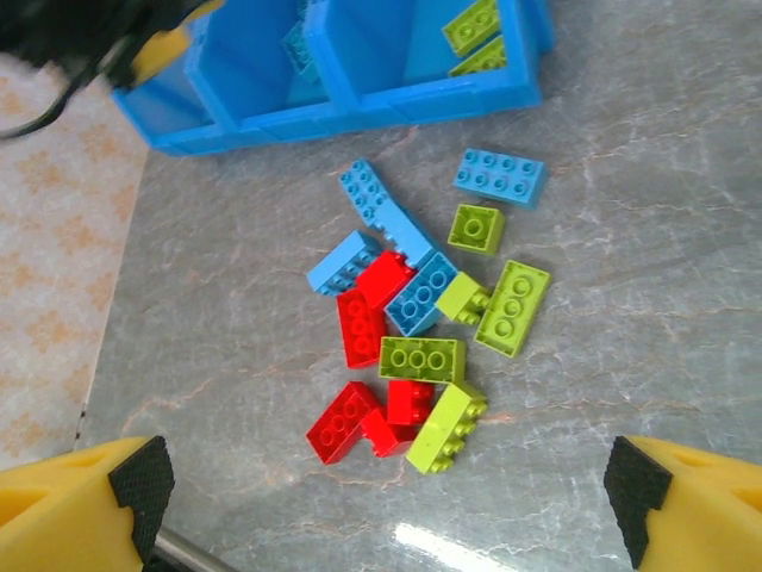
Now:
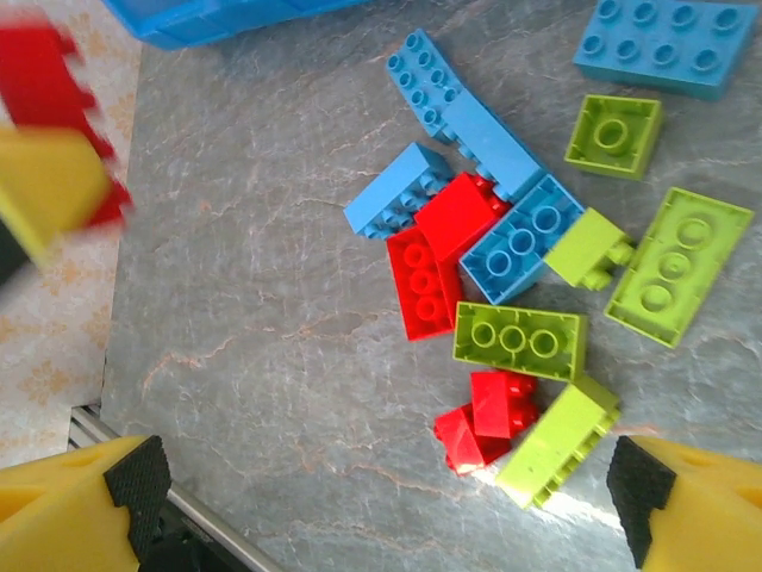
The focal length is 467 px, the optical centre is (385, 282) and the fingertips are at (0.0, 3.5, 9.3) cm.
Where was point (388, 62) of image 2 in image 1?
[340, 177]
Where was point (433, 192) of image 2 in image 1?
[368, 263]
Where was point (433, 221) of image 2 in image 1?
[368, 282]
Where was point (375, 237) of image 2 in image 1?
[328, 294]
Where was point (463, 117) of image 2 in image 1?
[388, 214]
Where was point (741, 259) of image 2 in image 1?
[550, 303]
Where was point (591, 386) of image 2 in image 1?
[467, 387]
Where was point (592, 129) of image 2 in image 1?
[463, 224]
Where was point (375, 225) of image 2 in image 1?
[328, 286]
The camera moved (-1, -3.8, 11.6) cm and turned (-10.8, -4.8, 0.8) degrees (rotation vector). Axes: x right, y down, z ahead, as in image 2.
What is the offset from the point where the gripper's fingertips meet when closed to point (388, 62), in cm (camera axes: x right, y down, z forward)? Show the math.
In image 1: (340, 177)
Lens distortion: small, but the point shifts too little to triangulate reliably
Depth ~ 29.0 cm
Right of the camera = (x - centre x) * depth / focal length = (388 - 385) * 29.0 / 467 = 0.2 cm
Down from the camera = (y - centre y) * depth / focal length = (62 - 282) * 29.0 / 467 = -13.7 cm
Offset = (right, down, depth) - fingertips = (0.2, -13.7, 29.0) - (0.0, 3.5, 9.3) = (0.2, -17.2, 19.7) cm
Between the fingers? no
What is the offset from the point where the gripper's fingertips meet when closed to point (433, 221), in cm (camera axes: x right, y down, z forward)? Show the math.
In image 1: (368, 282)
Lens distortion: small
Corrected for the turn = (368, 282) rotated by (10.8, 4.8, -0.8) degrees = (407, 193)
Disparity in y = 193 - 221 = -28 px
Pixels from centre = 193 - 282 = -89 px
Depth = (focal length * move down - pixels from centre * move ahead) / disparity = (467 * (-3.8) - (-89) * 11.6) / (-28) = (-1774.6 - (-1032.4)) / (-28) = -742.2 / (-28) = 26.5 cm
Right of the camera = (x - centre x) * depth / focal length = (433 - 385) * 26.5 / 467 = 2.7 cm
Down from the camera = (y - centre y) * depth / focal length = (221 - 282) * 26.5 / 467 = -3.5 cm
Offset = (right, down, depth) - fingertips = (2.7, -3.5, 26.5) - (0.0, 3.5, 9.3) = (2.7, -7.0, 17.2) cm
Between the fingers? no
